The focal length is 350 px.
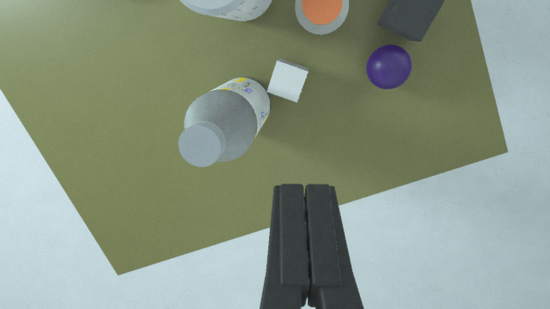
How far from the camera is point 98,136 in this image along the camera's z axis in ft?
1.413

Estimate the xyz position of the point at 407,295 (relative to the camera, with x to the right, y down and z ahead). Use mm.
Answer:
(172, 183, 454)

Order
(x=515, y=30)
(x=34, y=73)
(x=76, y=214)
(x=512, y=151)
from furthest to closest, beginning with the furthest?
1. (x=76, y=214)
2. (x=34, y=73)
3. (x=512, y=151)
4. (x=515, y=30)

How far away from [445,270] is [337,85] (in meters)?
0.269

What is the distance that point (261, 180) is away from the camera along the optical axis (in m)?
0.424

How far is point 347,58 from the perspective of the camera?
0.368 metres

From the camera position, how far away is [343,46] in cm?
36.5

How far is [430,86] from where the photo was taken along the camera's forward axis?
0.367 m

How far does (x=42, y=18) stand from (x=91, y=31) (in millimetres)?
57

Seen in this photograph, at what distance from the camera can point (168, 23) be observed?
0.377 m

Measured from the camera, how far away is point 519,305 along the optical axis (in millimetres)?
440

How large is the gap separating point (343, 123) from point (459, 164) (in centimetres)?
13.7

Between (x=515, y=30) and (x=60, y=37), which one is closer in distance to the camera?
(x=515, y=30)

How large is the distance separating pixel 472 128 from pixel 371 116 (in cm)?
10.7

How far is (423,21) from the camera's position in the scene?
31.3 cm

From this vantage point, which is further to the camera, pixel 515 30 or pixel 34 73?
pixel 34 73

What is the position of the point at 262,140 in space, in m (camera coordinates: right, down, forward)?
(-0.014, -0.016, 0.408)
